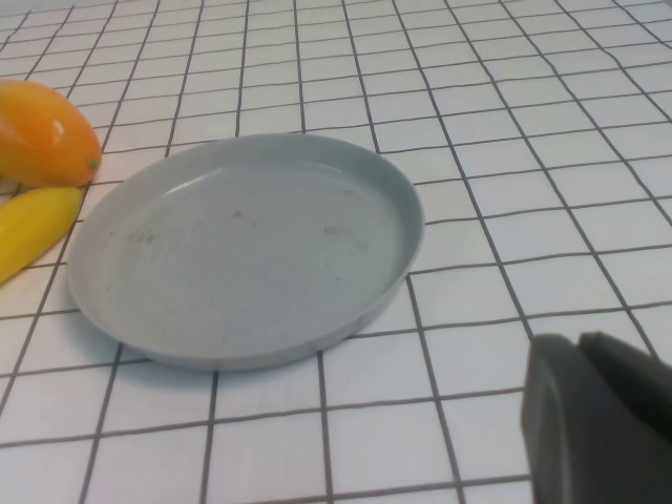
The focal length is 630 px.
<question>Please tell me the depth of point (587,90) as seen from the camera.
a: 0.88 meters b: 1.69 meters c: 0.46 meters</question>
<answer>c: 0.46 meters</answer>
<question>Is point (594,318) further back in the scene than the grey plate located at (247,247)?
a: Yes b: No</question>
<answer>b: No</answer>
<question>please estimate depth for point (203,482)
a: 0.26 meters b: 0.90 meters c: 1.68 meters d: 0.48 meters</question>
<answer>a: 0.26 meters</answer>
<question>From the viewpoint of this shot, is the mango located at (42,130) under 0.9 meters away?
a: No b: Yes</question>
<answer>b: Yes</answer>
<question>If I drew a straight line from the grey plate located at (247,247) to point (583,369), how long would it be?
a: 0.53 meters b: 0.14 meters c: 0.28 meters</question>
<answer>c: 0.28 meters</answer>
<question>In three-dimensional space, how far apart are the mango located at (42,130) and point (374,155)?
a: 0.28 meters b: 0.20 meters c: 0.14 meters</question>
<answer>b: 0.20 meters</answer>
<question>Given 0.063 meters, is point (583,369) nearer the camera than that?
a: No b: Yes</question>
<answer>a: No</answer>
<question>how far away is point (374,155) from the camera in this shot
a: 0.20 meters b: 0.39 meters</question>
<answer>b: 0.39 meters</answer>
